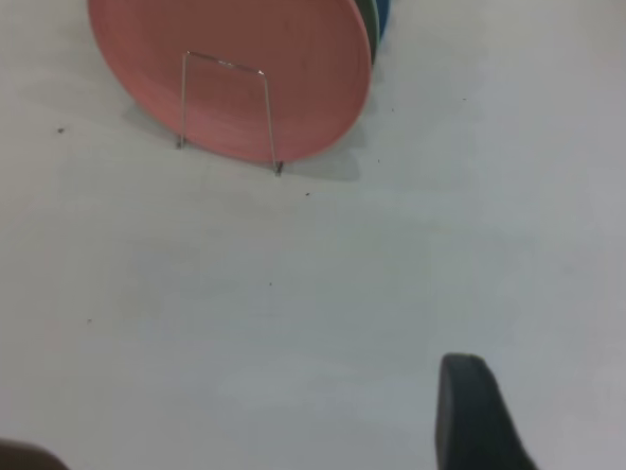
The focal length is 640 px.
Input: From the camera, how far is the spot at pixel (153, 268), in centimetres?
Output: 46.7
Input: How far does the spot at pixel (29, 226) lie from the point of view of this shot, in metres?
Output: 0.477
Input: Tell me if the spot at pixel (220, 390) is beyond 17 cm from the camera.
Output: Yes
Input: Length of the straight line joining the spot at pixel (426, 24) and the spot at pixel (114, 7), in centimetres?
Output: 30.2
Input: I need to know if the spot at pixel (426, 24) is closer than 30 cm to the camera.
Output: No
